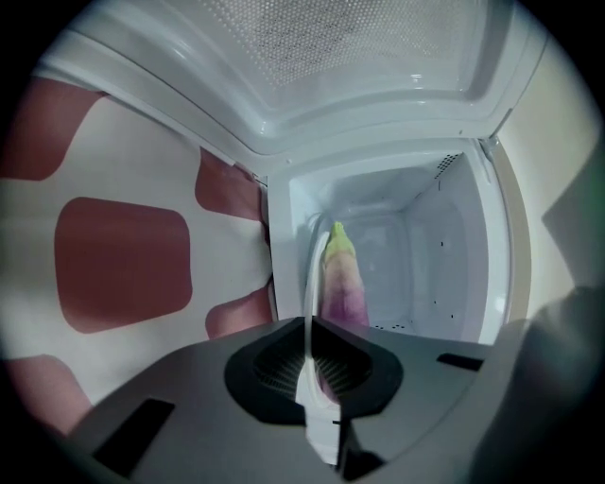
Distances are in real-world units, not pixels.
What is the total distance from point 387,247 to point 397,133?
0.952 ft

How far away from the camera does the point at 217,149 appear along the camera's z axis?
92 mm

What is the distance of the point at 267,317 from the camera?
149mm

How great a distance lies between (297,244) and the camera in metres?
0.141

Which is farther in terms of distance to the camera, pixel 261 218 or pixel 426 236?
pixel 426 236

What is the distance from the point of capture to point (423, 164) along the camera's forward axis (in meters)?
0.110

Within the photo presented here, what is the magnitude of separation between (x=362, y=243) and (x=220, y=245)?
1.057 feet

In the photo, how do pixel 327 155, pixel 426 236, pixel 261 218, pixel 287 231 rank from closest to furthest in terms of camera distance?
pixel 327 155 → pixel 287 231 → pixel 261 218 → pixel 426 236

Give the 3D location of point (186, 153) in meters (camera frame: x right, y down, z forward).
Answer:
(-0.089, -0.069, 0.079)

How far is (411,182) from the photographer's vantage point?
0.173 m

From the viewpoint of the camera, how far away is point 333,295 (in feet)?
0.401

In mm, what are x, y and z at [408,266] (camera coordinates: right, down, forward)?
(251, 51, 297)

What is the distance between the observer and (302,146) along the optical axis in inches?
3.96

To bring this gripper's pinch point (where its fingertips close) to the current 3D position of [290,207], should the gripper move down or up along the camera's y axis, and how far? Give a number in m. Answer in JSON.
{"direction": "up", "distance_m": 0.091}

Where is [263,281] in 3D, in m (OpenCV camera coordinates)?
(-0.045, 0.040, 0.152)

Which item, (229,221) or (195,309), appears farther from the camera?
(229,221)

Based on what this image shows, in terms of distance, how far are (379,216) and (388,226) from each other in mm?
32

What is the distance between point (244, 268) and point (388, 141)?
0.557 ft

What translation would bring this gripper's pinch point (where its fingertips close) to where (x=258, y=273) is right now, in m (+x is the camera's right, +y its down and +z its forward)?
(-0.057, -0.022, 0.037)

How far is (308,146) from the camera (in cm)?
10.2

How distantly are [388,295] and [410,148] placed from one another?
1.080 feet

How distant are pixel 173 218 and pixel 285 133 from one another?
9.8cm

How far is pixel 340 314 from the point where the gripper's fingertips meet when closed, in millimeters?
26

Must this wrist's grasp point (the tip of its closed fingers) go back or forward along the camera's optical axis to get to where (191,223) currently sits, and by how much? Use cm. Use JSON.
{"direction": "back", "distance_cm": 2.4}

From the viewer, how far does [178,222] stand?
0.078 metres

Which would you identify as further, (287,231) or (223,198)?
(287,231)

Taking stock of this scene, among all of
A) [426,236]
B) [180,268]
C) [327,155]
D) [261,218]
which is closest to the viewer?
[180,268]
